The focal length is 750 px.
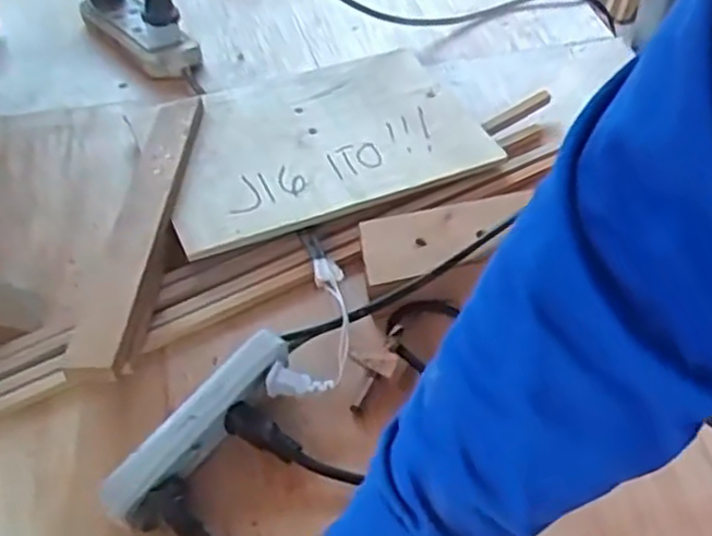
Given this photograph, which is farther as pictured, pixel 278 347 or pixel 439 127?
pixel 439 127

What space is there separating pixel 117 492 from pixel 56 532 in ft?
0.178

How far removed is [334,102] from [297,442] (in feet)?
1.173

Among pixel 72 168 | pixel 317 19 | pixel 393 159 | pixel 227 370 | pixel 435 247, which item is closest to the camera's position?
pixel 227 370

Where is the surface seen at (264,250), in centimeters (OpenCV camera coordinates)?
(-6.9, -1.3, 60.1)

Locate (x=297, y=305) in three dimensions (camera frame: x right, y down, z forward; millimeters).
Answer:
(-43, 29, 582)

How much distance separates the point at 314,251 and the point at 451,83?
27.2 cm

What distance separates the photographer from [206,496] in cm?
47.7

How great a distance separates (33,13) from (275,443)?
60.1 centimetres

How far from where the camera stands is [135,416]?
507mm

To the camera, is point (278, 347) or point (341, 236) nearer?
point (278, 347)

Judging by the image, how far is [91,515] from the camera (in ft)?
1.543

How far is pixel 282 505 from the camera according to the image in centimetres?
48.1

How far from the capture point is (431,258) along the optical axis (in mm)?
559

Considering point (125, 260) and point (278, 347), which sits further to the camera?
point (125, 260)

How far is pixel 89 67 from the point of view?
79.5cm

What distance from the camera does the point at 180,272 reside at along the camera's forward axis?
0.589 m

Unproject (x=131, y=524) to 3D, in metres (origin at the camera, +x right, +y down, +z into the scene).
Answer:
(-0.131, 0.152, 0.456)

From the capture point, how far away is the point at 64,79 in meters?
0.773

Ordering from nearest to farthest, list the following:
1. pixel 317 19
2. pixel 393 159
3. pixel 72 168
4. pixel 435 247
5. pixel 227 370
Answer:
1. pixel 227 370
2. pixel 435 247
3. pixel 393 159
4. pixel 72 168
5. pixel 317 19

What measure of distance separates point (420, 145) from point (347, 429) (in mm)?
282

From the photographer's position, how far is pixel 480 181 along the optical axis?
65.1cm

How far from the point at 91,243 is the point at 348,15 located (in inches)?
15.64
